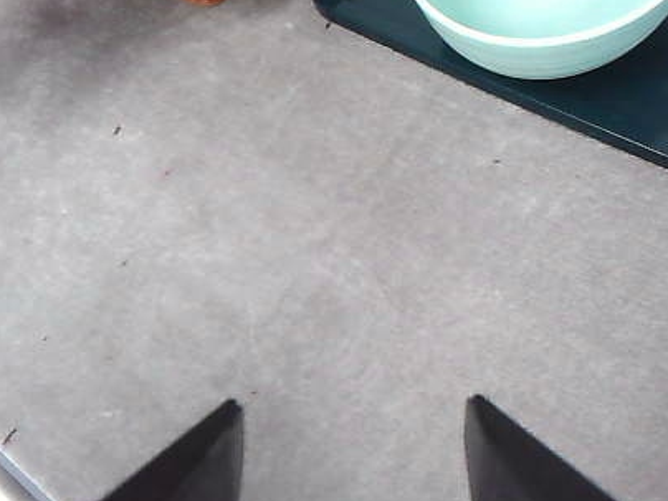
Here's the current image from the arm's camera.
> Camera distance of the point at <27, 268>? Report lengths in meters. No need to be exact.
0.37 m.
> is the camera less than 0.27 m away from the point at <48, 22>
No.
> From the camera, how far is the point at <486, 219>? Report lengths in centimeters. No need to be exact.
31 cm.
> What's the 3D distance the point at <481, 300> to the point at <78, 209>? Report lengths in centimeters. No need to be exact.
21 cm.
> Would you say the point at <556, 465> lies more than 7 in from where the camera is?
No.
